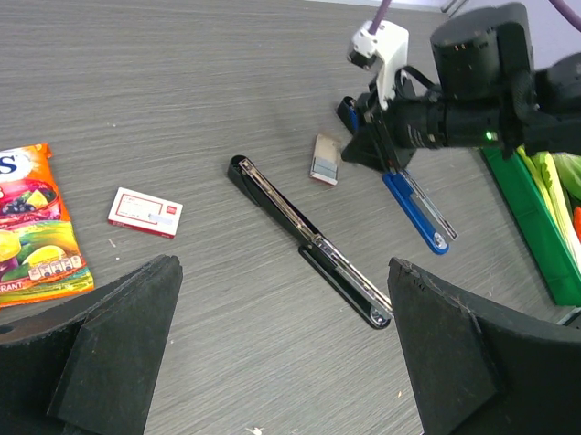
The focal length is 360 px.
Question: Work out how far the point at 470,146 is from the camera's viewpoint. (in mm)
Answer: 346 millimetres

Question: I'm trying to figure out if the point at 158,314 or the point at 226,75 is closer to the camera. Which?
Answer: The point at 158,314

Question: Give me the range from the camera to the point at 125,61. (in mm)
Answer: 457 millimetres

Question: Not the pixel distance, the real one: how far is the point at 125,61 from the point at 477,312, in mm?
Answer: 503 millimetres

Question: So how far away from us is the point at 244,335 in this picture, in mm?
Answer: 389 millimetres

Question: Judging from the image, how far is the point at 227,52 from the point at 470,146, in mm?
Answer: 373 millimetres

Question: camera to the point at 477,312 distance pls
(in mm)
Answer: 86 millimetres

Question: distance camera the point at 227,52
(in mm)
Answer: 534 millimetres

